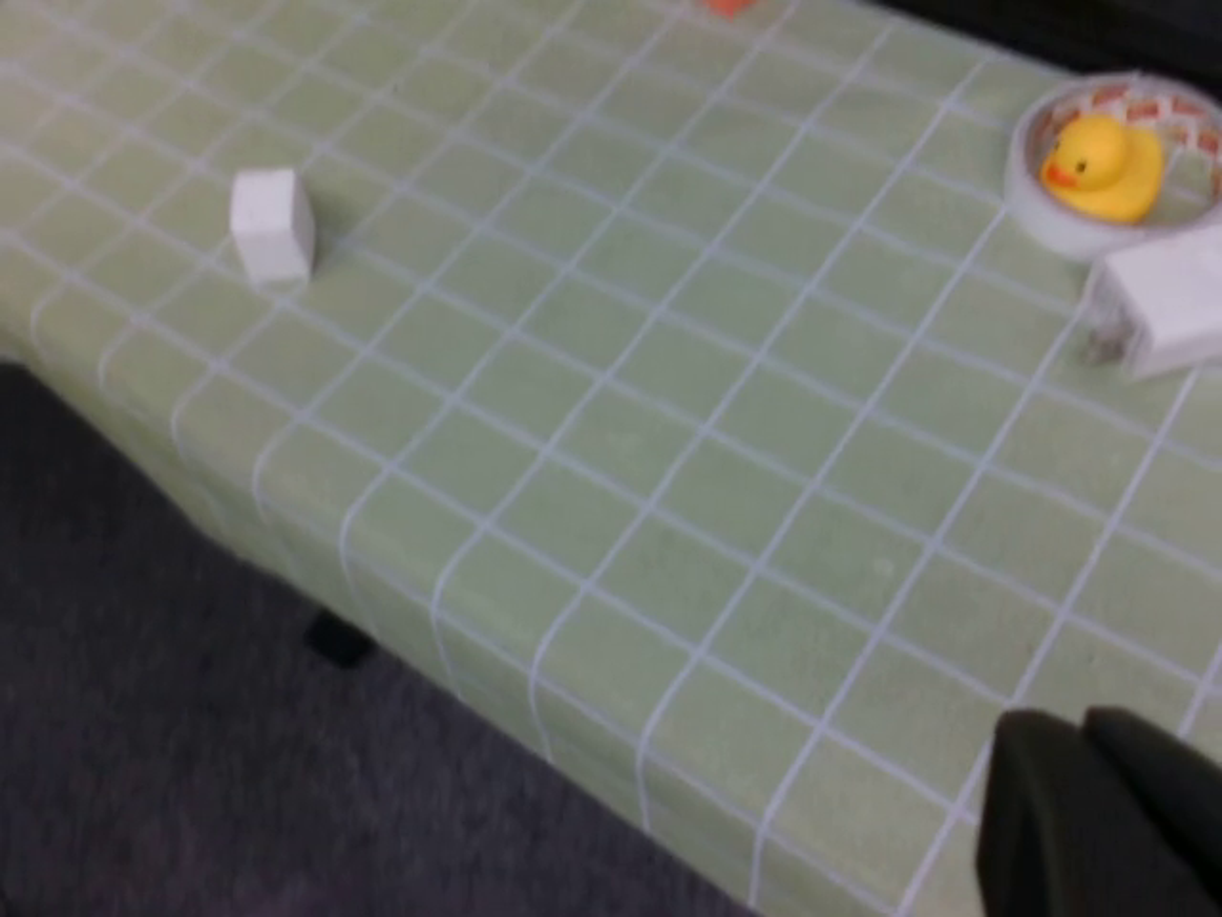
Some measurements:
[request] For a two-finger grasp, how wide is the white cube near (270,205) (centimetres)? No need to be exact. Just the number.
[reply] 4
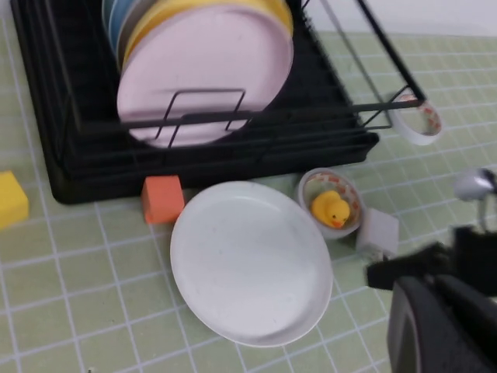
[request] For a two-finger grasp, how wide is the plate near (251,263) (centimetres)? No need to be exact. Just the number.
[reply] 19
